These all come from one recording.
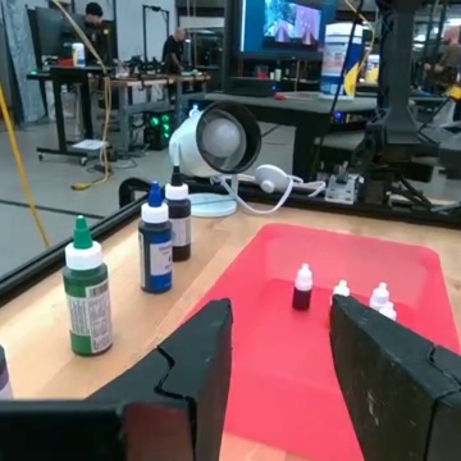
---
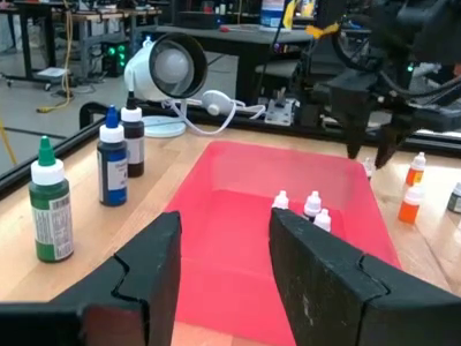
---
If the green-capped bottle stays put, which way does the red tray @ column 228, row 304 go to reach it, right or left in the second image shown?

left

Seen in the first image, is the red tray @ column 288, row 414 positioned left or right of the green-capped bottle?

right

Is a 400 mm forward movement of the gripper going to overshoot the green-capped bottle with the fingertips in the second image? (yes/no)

yes

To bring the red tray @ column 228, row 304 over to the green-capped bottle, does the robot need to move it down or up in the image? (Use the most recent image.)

up

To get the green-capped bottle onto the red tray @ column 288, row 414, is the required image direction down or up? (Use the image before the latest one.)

down

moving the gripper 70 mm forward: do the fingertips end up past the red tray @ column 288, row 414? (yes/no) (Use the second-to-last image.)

no

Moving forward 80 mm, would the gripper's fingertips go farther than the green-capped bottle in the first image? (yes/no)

no

